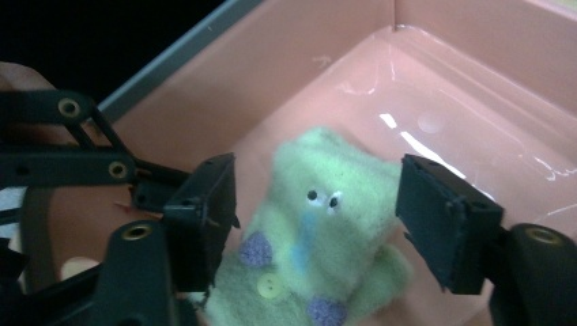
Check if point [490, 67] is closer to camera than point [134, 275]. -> no
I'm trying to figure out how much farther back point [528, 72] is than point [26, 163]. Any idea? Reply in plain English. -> By about 3.3 inches.
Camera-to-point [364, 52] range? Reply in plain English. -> It's about 8.9 inches away.
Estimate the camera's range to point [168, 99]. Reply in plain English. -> Roughly 6.9 inches from the viewpoint.
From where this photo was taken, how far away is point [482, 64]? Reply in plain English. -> Roughly 7.4 inches from the viewpoint.
